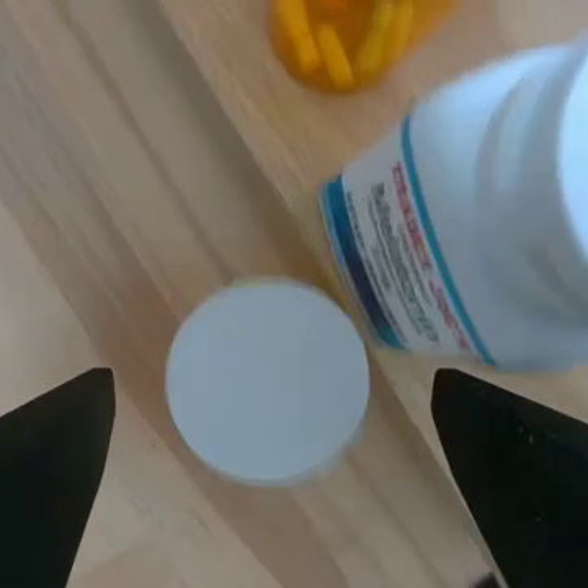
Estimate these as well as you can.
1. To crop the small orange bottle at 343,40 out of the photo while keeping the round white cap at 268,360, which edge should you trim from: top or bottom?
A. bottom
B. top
B
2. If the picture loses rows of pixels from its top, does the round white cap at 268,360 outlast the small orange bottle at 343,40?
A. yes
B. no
A
